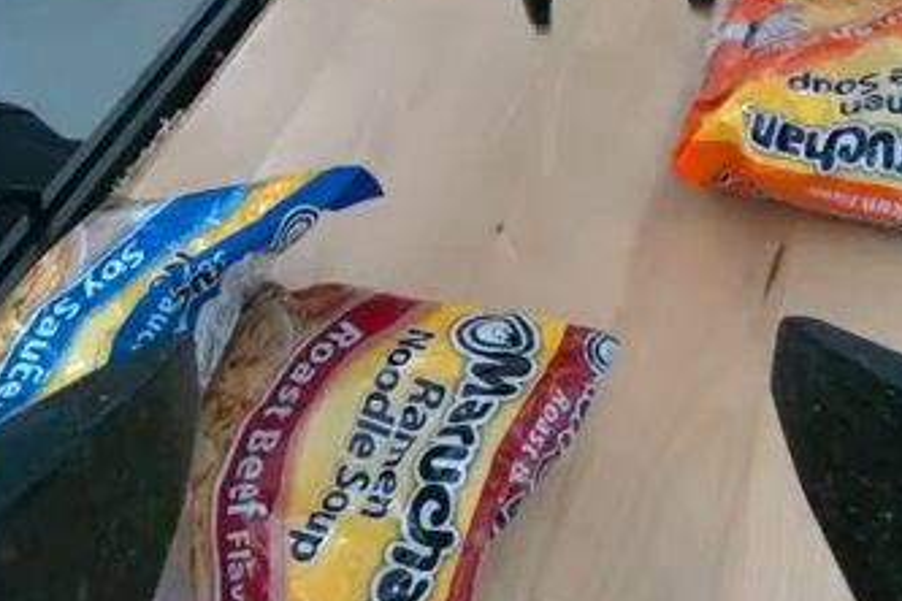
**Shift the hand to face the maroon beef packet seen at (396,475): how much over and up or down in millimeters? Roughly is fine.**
left by 10; down by 69

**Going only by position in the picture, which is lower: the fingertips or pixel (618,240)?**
the fingertips

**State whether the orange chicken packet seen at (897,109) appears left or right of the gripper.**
right

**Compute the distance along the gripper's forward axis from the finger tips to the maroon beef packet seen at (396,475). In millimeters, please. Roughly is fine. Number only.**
74

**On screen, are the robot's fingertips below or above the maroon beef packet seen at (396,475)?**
above

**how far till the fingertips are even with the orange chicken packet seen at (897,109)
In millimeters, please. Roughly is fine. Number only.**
169

